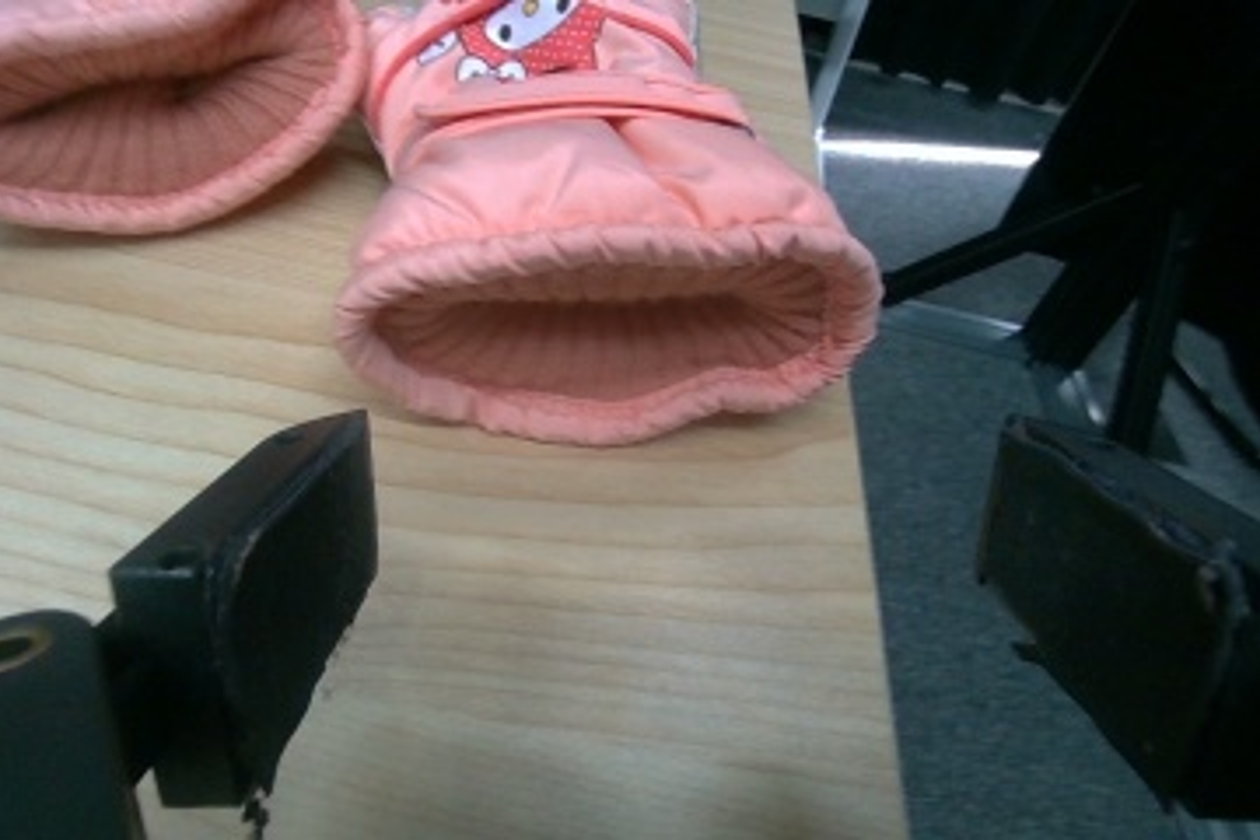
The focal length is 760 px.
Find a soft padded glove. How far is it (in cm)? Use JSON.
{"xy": [614, 285], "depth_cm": 13.0}
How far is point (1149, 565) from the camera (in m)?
0.07
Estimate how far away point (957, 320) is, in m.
1.25
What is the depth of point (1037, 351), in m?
1.20
